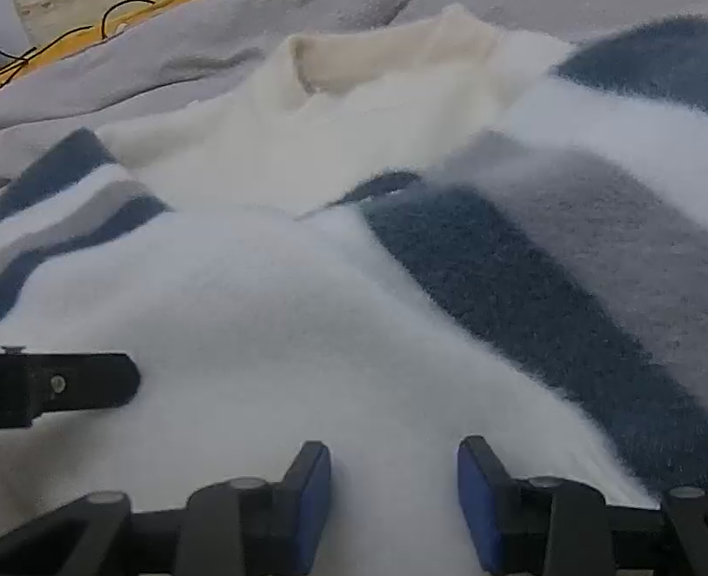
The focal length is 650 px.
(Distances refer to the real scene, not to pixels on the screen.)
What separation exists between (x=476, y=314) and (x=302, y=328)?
54 millimetres

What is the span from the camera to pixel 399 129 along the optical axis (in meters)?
0.35

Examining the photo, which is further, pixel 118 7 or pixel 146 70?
pixel 118 7

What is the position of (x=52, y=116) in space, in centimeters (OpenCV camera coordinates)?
(-32.6, -18.5, 62.1)

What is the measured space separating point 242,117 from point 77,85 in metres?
0.31

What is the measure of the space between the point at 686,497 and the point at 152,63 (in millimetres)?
630

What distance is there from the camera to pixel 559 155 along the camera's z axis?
18.7cm

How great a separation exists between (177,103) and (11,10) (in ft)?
2.60

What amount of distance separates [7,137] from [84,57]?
12.4cm

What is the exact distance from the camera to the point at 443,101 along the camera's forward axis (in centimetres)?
35.5

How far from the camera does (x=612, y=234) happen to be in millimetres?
159

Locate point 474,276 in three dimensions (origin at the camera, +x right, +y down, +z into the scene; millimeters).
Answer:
(33, -3, 176)

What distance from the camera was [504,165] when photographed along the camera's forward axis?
198 millimetres

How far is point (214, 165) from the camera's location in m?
0.41

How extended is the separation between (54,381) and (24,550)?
89 millimetres

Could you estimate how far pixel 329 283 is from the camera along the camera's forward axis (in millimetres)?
197

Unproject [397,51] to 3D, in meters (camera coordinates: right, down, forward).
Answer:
(0.028, -0.162, 0.419)

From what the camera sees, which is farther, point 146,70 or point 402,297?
point 146,70

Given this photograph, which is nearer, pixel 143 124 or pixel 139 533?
pixel 139 533

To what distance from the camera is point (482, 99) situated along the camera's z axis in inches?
13.20

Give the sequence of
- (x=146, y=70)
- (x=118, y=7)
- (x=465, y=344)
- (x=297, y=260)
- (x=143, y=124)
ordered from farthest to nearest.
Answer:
(x=118, y=7)
(x=146, y=70)
(x=143, y=124)
(x=297, y=260)
(x=465, y=344)

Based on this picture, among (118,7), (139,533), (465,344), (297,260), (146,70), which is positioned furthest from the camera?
(118,7)

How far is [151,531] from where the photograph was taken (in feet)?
0.28
